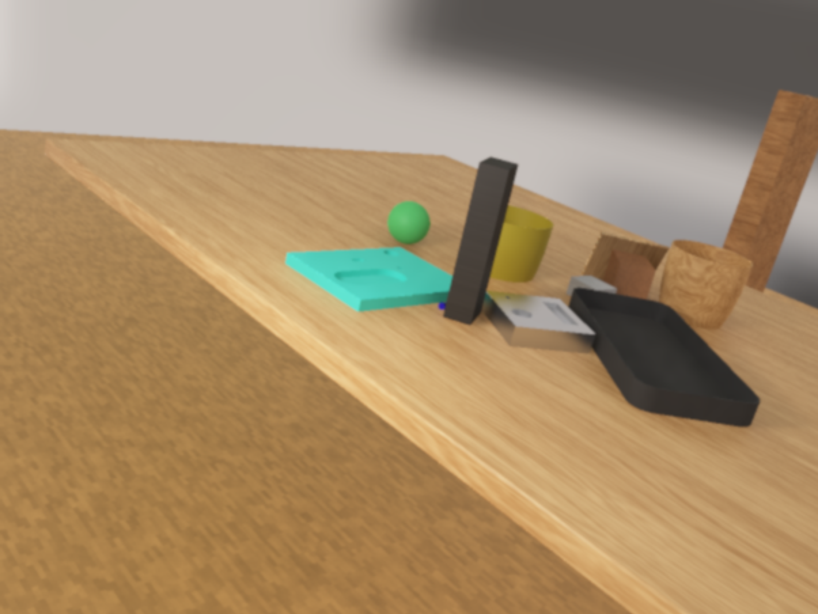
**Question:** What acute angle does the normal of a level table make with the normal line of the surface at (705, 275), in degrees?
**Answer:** 89°.

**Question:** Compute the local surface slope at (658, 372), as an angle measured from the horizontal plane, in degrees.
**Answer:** 0°.

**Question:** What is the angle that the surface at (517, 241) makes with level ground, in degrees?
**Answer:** 88°.

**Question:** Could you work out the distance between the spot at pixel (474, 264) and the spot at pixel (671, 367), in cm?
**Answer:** 28.0 cm.

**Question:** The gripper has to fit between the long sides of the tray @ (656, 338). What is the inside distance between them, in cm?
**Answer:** 14.5 cm.

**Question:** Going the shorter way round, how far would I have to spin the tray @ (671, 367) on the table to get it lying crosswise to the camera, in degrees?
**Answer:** 87°.

